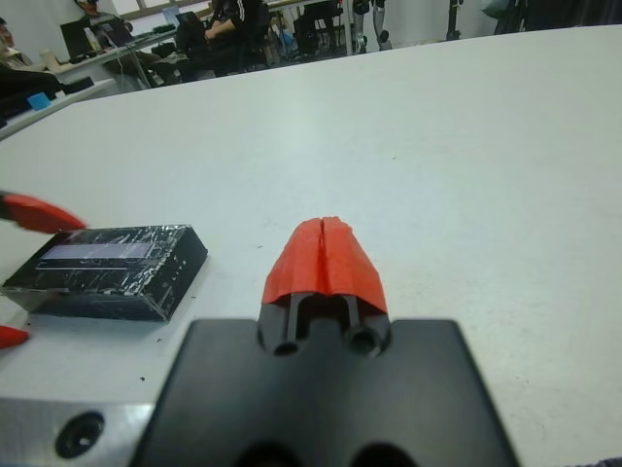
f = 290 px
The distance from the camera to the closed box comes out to 0.16 meters.
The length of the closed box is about 0.11 meters.
